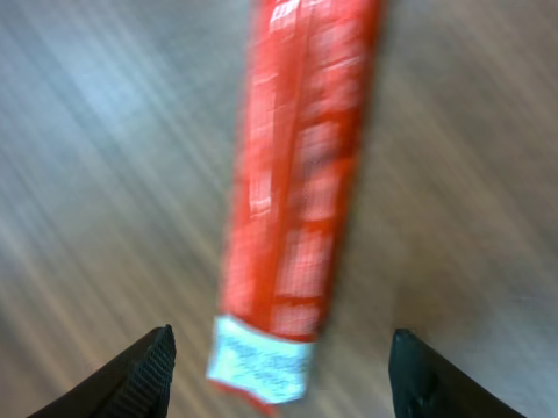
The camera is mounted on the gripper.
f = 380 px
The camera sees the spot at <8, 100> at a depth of 0.13 metres.
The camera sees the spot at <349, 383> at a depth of 0.11 metres.
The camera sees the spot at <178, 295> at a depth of 0.12 metres.
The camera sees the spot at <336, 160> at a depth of 0.09 metres.
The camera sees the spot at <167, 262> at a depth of 0.12 metres.
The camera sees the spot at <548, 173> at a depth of 0.08 metres.
